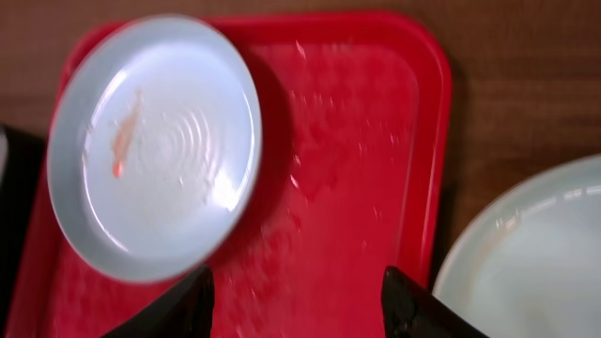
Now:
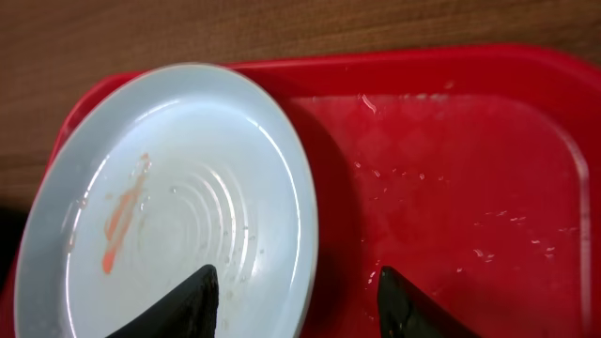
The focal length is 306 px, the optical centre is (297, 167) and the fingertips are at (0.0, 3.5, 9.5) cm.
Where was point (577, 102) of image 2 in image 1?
[418, 53]
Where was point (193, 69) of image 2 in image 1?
[174, 22]
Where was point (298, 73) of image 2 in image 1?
[254, 27]
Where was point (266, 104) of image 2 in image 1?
[233, 56]
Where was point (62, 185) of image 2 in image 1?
[72, 113]
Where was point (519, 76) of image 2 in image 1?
[390, 34]
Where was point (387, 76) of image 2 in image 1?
[311, 30]
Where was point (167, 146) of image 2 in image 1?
[156, 85]
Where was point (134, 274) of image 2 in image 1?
[138, 176]
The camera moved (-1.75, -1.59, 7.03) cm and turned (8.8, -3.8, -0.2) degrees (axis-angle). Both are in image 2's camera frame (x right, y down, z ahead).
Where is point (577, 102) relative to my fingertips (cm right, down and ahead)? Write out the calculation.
In image 1: (418, 53)
Lens distortion: small
Without the rotation = (418, 53) rotated by (-8.8, 3.8, 0.2) degrees = (436, 102)
Shift in x = 436 - 577 = -141 px
Pixels from centre = 436 - 297 = 139 px
Depth = (focal length × move right - pixels from centre × move ahead) / shift = (306 × (-1.75) - 139 × 7.03) / (-141) = (-535.5 - 977.17) / (-141) = -1512.67 / (-141) = 10.7 cm
Right of the camera = (x - centre x) × depth / focal length = (577 - 297) × 10.7 / 306 = 9.8 cm
Down from the camera = (y - centre y) × depth / focal length = (102 - 167) × 10.7 / 306 = -2.3 cm
From the fingertips = (right, down, depth) - fingertips = (9.8, -2.3, 10.7) - (0.0, 3.5, 9.5) = (9.8, -5.8, 1.2) cm
Between the fingers? no
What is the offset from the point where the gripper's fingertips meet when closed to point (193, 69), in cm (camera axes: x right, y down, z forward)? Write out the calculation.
In image 1: (174, 22)
Lens distortion: small, but the shift is too small to rely on once the turn is undone
Depth ≈ 16.5 cm
Right of the camera = (x - centre x) × depth / focal length = (193 - 297) × 16.5 / 306 = -5.6 cm
Down from the camera = (y - centre y) × depth / focal length = (69 - 167) × 16.5 / 306 = -5.3 cm
From the fingertips = (right, down, depth) - fingertips = (-5.6, -5.3, 16.5) - (0.0, 3.5, 9.5) = (-5.6, -8.8, 7.0) cm
Between the fingers? no
